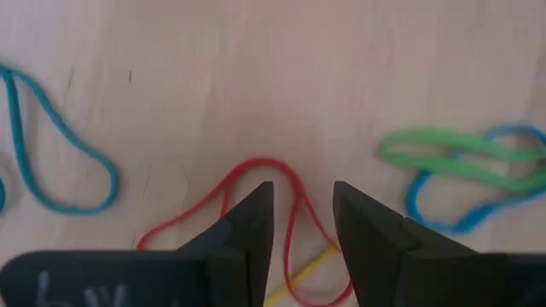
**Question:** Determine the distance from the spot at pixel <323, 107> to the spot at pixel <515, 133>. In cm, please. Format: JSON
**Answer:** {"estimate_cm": 9.0}

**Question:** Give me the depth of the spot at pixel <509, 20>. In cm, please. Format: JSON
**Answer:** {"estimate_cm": 12.4}

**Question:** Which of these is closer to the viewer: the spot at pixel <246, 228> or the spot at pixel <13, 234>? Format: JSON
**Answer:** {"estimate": "spot at pixel <246, 228>"}

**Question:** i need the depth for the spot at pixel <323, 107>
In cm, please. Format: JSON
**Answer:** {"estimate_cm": 12.1}

